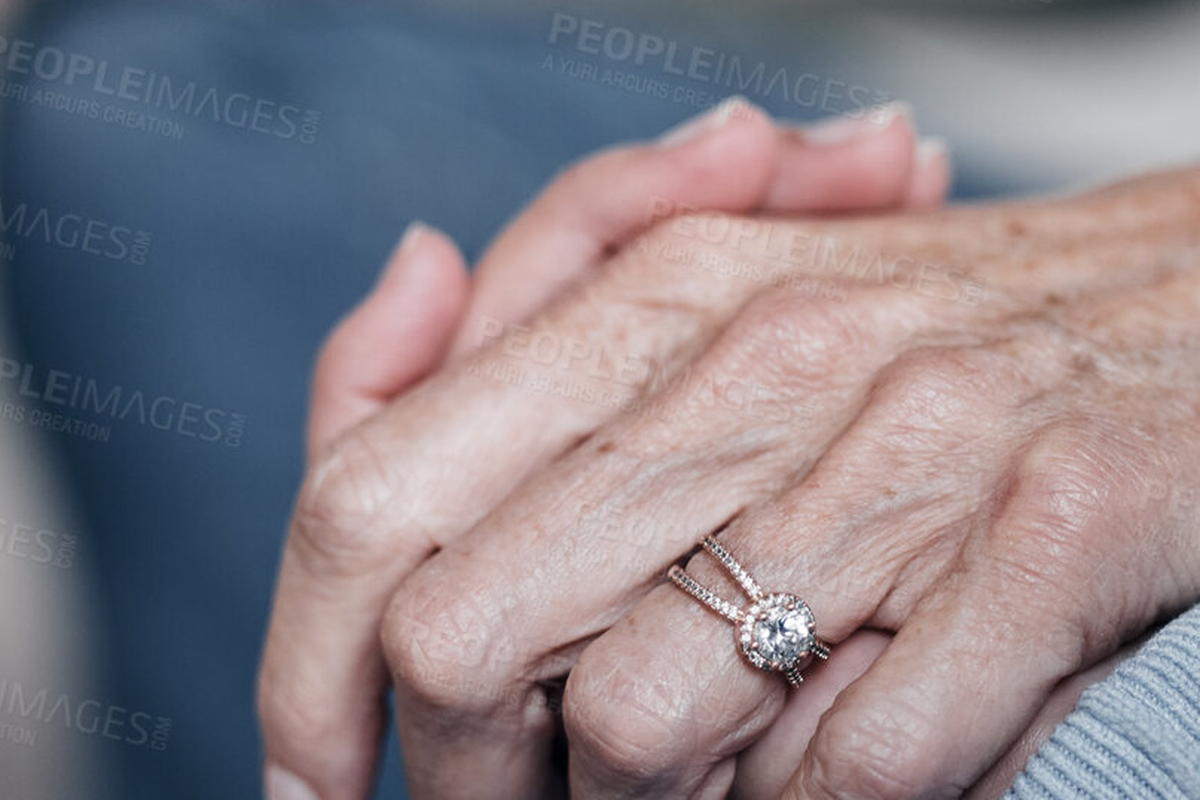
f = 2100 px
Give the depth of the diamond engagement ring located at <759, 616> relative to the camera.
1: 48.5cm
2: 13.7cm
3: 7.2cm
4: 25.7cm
4
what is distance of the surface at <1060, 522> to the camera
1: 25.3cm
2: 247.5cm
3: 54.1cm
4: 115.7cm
1
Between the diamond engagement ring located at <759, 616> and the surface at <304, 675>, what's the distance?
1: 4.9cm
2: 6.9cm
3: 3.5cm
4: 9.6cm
2
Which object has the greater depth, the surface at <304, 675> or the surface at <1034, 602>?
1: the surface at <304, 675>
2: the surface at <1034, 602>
1
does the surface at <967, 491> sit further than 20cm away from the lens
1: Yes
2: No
1
